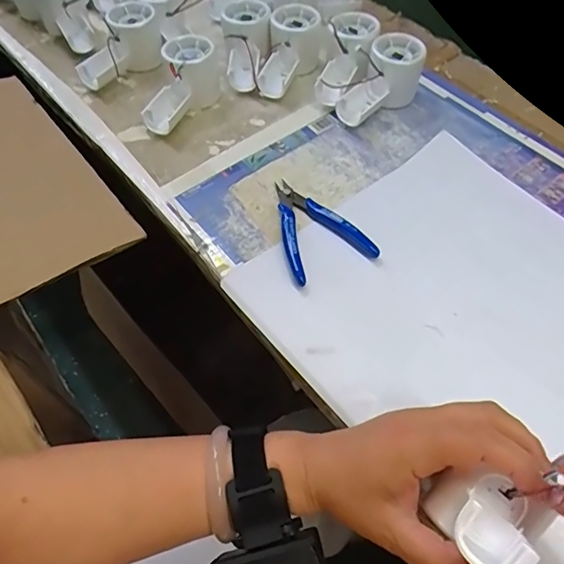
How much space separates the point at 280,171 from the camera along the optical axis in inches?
19.97

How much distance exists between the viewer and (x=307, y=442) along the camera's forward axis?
31.9 centimetres

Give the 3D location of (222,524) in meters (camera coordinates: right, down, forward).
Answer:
(-0.037, 0.150, 0.308)

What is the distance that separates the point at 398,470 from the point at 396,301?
0.163 meters

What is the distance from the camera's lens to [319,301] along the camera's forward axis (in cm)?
41.4

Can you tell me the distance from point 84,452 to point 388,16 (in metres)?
0.645

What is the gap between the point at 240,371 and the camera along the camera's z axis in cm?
111.5

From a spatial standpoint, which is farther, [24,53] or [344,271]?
[24,53]

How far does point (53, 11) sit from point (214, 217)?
0.382 metres

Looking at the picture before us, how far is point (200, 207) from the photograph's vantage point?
1.570ft

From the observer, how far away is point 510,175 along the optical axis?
0.504 m

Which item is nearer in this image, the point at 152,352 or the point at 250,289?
the point at 250,289

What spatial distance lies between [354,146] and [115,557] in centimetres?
42.6

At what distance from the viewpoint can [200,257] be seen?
1.461ft

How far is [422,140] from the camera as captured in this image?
53.2 cm

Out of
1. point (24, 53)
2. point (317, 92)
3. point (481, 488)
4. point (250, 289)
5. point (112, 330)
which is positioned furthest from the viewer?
point (112, 330)

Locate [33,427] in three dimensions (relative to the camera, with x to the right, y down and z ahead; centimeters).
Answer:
(-18.5, 10.8, 37.0)

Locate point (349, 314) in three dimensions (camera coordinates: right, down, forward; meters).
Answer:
(0.055, 0.027, 0.407)

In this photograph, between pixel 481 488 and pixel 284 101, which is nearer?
pixel 481 488

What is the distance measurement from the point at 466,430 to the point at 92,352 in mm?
1271

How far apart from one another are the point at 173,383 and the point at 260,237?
73.5cm

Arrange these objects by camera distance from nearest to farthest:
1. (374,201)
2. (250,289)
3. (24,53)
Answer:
1. (250,289)
2. (374,201)
3. (24,53)

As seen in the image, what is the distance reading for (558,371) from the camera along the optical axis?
1.263 ft
